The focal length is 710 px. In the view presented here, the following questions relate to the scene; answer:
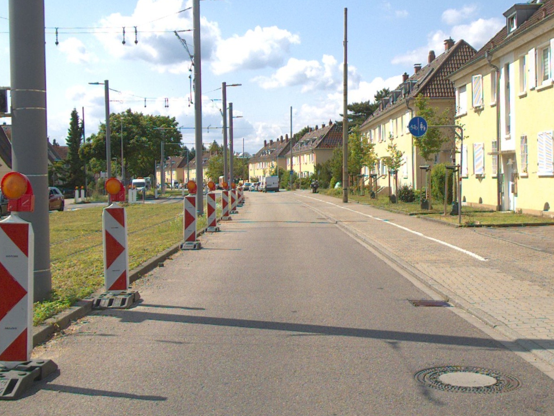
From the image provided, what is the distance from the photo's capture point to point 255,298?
956cm

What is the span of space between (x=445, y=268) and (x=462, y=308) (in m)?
3.33

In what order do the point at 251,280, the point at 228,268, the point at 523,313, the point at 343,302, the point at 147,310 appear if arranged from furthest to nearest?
the point at 228,268 → the point at 251,280 → the point at 343,302 → the point at 147,310 → the point at 523,313

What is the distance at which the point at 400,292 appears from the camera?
33.1 feet

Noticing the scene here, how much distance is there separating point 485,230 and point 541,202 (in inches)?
260

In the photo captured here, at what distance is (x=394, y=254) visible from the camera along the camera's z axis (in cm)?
1437

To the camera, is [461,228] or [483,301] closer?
[483,301]

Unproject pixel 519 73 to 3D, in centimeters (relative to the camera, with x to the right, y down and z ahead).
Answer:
(923, -485, 2646)

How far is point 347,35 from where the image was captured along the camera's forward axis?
4610 centimetres

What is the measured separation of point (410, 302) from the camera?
9.16 meters

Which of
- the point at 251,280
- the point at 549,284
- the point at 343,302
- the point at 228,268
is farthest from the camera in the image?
the point at 228,268

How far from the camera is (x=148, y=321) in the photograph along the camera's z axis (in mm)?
7956

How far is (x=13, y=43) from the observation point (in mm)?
8615

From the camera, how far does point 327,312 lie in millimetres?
8501

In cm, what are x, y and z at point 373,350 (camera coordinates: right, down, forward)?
(90, 127, 665)

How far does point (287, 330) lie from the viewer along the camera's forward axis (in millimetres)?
7348

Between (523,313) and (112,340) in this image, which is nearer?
(112,340)

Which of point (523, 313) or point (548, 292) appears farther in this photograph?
point (548, 292)

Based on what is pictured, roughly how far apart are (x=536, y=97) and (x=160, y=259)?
16626 millimetres

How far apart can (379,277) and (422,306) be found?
8.70 feet

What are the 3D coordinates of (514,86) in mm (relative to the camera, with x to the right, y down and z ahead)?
(9252, -4504, 27144)

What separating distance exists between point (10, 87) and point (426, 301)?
19.2ft

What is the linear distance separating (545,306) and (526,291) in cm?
106
